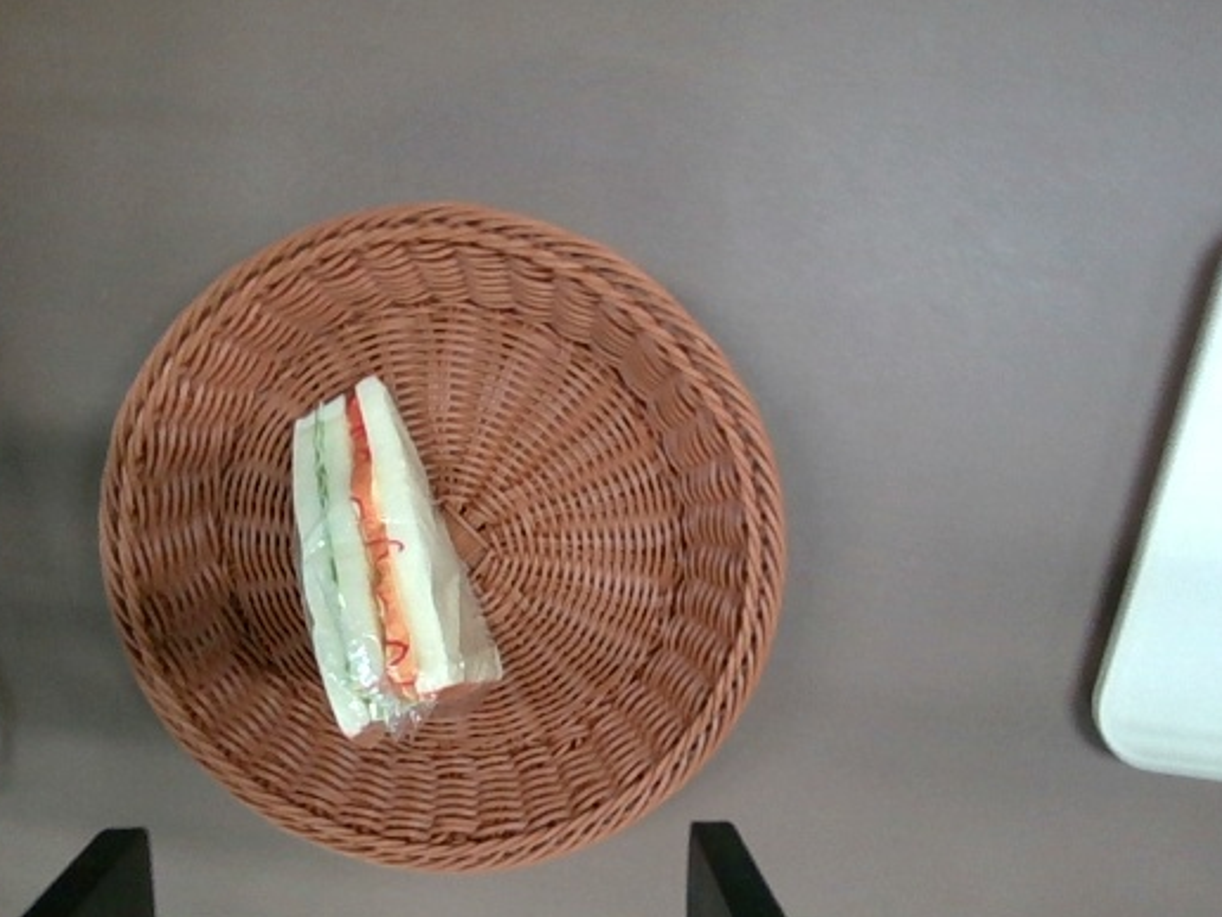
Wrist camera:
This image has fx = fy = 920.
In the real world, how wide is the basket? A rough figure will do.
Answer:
291 mm
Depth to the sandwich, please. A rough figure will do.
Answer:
353 mm
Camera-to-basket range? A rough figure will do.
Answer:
423 mm
